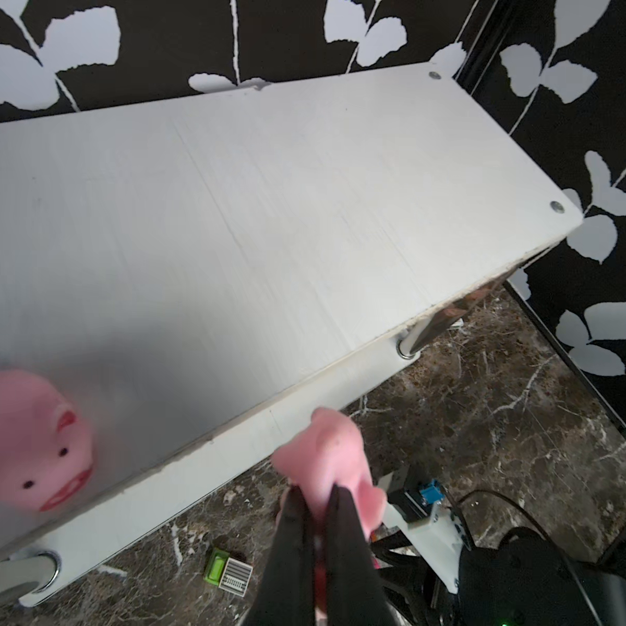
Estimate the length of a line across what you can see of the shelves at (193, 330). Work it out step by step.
Physical size ~ 35.1 cm
Endpoints: (161, 101), (216, 487)
Apparent size = sqrt((216 - 161)**2 + (487 - 101)**2) = 390 px
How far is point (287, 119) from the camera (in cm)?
25.3
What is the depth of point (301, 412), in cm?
44.2
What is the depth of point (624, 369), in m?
0.65
